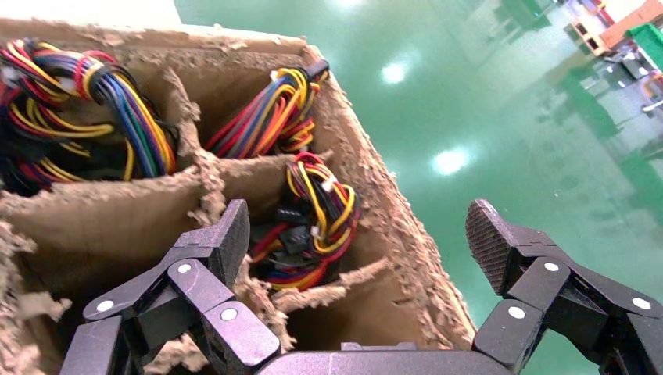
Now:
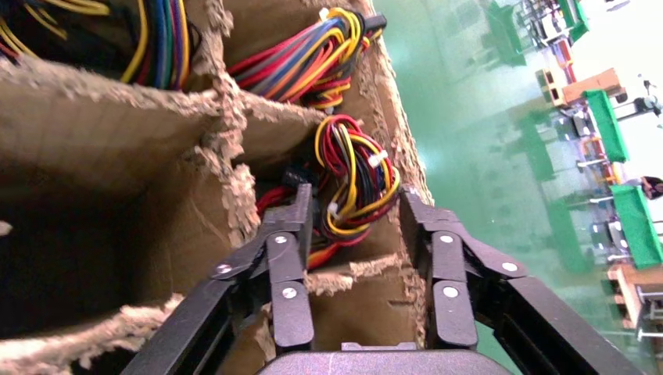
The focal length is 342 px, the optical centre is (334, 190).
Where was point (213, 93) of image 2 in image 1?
[194, 168]
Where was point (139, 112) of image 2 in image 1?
[140, 198]
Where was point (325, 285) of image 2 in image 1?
[317, 298]
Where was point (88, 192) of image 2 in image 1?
[133, 263]
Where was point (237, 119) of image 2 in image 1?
[214, 183]
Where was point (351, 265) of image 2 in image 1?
[341, 276]
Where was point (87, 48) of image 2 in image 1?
[105, 158]
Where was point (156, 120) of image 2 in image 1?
[156, 200]
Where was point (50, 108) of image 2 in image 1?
[80, 213]
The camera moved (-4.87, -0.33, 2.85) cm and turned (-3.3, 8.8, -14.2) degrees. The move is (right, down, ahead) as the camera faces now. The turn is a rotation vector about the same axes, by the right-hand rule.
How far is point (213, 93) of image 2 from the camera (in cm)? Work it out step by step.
Match in image 1: (194, 168)
Lens distortion: small
With the camera's turn undone = (194, 168) rotated by (3.3, -8.8, 14.2) degrees = (140, 102)
Disparity in x = 140 - 213 = -73 px
Pixels from centre = 140 - 334 = -194 px
Depth = (focal length × move right - pixels from centre × move ahead) / disparity = (342 × (-4.87) - (-194) × 2.85) / (-73) = (-1665.54 - (-552.9)) / (-73) = -1112.64 / (-73) = 15.2 cm
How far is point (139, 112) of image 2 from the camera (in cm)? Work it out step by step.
Match in image 1: (140, 198)
Lens distortion: small
With the camera's turn undone = (140, 198) rotated by (3.3, -8.8, 14.2) degrees = (70, 118)
Disparity in x = 70 - 139 = -69 px
Pixels from centre = 70 - 334 = -264 px
Depth = (focal length × move right - pixels from centre × move ahead) / disparity = (342 × (-4.87) - (-264) × 2.85) / (-69) = (-1665.54 - (-752.4)) / (-69) = -913.14 / (-69) = 13.2 cm
